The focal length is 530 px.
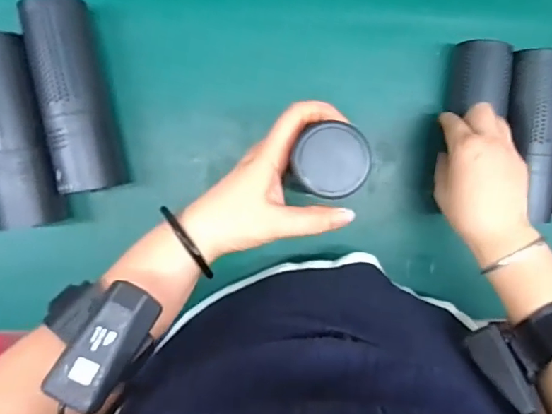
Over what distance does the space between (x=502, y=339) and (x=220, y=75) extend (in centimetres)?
35.7

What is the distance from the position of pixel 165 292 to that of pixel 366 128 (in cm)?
26.1

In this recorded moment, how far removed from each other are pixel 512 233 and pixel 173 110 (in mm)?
336

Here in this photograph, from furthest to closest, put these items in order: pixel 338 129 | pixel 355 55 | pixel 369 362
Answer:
pixel 355 55 > pixel 338 129 > pixel 369 362

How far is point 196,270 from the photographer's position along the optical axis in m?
0.38

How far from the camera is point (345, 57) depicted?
51.5cm

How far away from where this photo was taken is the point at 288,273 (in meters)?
0.45

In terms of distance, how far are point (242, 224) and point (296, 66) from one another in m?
0.22

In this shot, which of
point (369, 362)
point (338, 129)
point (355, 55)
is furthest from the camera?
point (355, 55)

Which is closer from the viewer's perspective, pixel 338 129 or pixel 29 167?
pixel 338 129

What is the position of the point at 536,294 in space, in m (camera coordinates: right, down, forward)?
(0.195, 0.065, 0.373)

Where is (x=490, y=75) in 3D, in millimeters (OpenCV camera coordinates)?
(200, -123, 470)

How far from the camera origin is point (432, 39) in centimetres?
49.8

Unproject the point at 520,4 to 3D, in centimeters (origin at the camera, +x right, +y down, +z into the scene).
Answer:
(26.9, -22.4, 55.3)

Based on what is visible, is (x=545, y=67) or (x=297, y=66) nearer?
(x=545, y=67)

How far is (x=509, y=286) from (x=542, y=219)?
13.2 centimetres

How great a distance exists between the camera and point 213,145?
540mm

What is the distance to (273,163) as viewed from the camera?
0.38 meters

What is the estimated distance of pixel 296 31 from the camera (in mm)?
520

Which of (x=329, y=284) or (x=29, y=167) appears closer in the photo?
(x=329, y=284)

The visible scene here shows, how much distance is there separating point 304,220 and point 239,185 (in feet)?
0.17

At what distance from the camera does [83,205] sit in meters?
0.53

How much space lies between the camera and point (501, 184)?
39.9 centimetres
